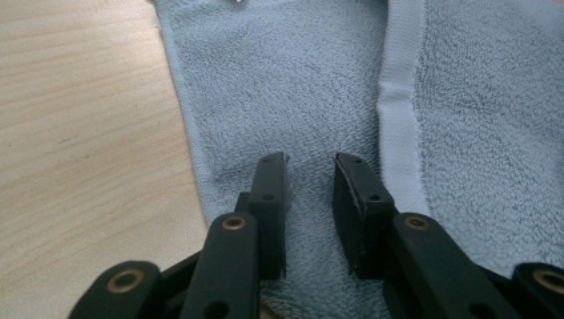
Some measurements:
- Please tell me the depth of the surface at (315, 109) as seen from the camera. A rough figure will do.
- around 14 centimetres
- Please tell me the depth of the surface at (63, 274) as seen from the camera. A rough figure will do.
- around 9 centimetres
- Please tell me the depth of the surface at (317, 141) as seen from the camera. A rough figure will do.
- around 13 centimetres
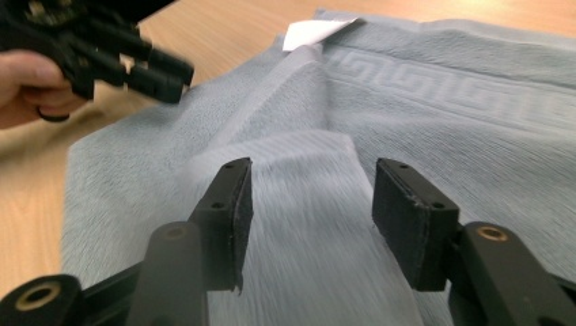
- Please tell me the depth of the surface at (408, 266) as seen from the camera. A rough figure will do.
- around 8 centimetres
- Please tell me the depth of the surface at (328, 209) as seen from the camera. A rough figure will do.
- around 14 centimetres
- Please tell me the depth of the surface at (220, 275) as seen from the camera. A rough figure will do.
- around 7 centimetres
